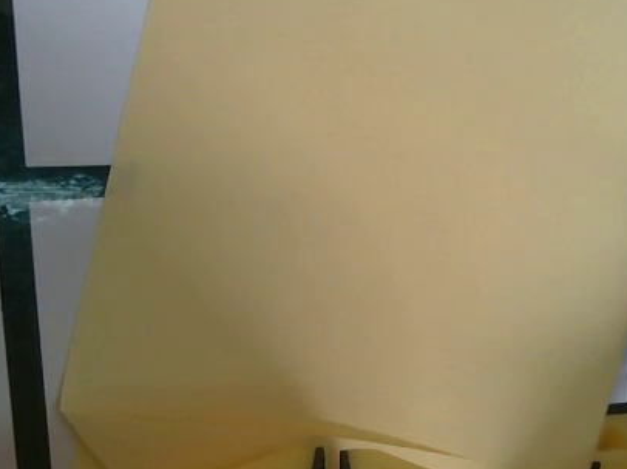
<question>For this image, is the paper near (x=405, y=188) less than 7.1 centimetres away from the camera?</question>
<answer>no</answer>
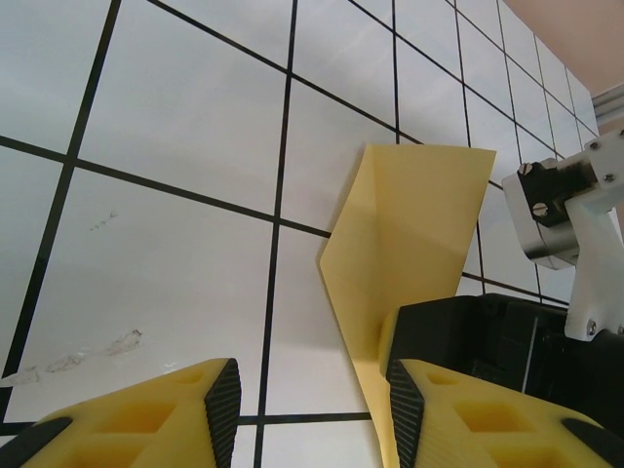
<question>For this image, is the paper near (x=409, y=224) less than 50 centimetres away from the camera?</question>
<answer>yes</answer>
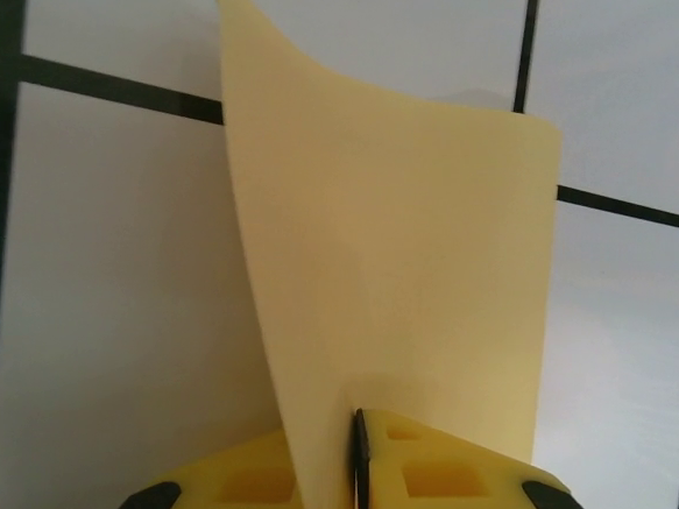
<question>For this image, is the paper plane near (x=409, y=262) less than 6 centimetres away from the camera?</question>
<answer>no</answer>
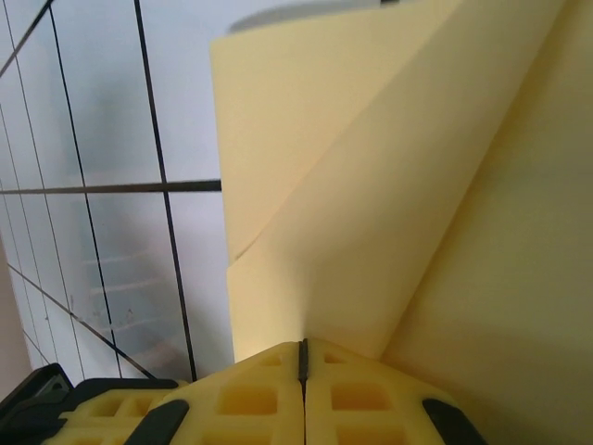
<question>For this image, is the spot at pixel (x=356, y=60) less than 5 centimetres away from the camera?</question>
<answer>no</answer>
